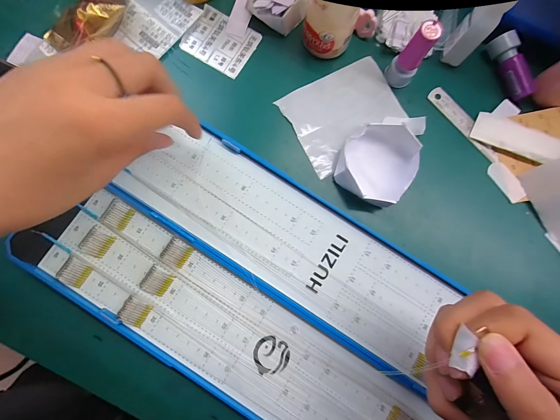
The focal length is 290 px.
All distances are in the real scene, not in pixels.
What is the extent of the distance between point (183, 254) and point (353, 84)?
8.45 inches

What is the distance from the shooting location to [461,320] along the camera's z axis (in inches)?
6.22

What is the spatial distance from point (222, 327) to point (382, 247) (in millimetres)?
149

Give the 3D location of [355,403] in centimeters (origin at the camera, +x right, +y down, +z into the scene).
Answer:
(6.0, 15.3, 22.6)

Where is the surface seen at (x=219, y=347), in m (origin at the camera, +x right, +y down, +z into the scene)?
(-0.048, 0.110, 0.228)

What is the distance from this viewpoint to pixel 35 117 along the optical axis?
0.466ft

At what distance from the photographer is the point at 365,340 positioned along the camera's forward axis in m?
0.232

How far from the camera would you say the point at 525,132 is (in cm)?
25.5

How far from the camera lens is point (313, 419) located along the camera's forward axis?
0.223 metres

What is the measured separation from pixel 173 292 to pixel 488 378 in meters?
0.209

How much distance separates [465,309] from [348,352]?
10.2 centimetres

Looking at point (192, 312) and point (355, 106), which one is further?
point (355, 106)

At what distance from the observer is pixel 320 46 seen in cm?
25.0

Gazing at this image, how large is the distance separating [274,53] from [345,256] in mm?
199

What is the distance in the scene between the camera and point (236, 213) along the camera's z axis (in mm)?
243

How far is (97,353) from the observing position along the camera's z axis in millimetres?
228

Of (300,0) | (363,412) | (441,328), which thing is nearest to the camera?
(441,328)

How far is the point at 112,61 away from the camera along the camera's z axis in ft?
0.534

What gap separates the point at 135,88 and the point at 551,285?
36.3 centimetres

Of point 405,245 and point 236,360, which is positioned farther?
point 405,245

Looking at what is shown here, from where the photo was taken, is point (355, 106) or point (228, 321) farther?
point (355, 106)

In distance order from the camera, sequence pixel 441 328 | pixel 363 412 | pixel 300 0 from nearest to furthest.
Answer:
pixel 441 328 < pixel 363 412 < pixel 300 0

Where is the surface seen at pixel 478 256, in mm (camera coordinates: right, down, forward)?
(171, 40, 246)
